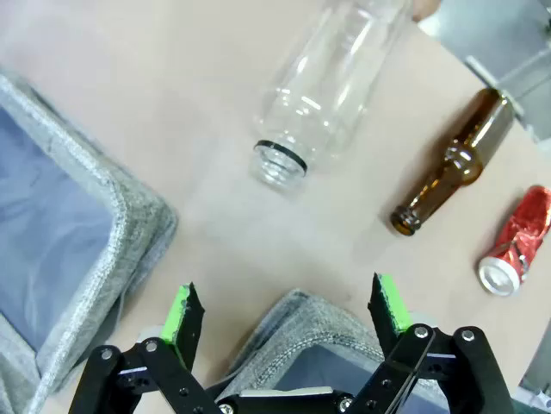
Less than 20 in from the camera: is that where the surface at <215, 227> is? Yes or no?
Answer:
Yes.
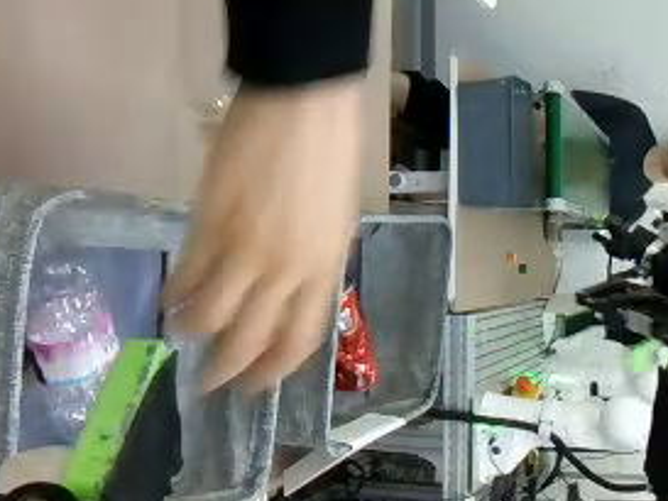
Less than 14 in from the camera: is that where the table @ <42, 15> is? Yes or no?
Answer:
No.
